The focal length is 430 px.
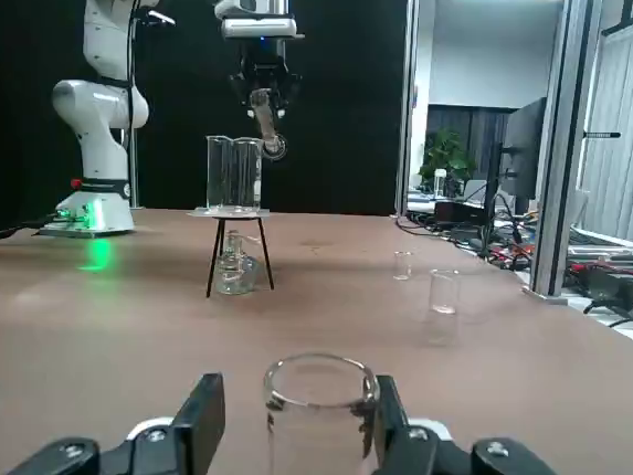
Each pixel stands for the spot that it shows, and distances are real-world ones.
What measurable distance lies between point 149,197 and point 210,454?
187.4 cm

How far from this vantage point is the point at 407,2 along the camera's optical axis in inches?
66.93

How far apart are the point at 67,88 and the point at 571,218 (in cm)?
113.1

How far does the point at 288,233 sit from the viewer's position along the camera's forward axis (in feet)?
4.378

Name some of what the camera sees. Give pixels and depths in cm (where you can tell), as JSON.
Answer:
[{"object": "wide-mouthed glass", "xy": [320, 428]}, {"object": "clear glass beaker", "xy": [235, 171]}, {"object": "conical flask", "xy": [235, 266], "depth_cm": 69.0}]

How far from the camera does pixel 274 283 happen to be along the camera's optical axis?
0.766 m

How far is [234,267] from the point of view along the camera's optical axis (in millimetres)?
690

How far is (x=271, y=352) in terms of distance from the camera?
48.0 centimetres

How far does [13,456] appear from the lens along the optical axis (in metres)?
0.299

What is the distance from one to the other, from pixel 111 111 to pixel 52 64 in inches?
11.83

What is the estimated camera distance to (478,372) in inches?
17.70

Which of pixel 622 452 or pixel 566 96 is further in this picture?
pixel 566 96

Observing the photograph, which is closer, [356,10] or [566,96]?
[566,96]

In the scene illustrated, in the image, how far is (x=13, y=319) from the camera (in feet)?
1.791

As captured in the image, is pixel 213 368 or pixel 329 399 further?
pixel 213 368

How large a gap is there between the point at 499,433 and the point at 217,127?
1.682m

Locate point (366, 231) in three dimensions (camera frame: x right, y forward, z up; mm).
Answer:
(170, 1464, 20)

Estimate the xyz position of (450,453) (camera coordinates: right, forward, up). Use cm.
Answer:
(3.3, 10.3, -5.3)
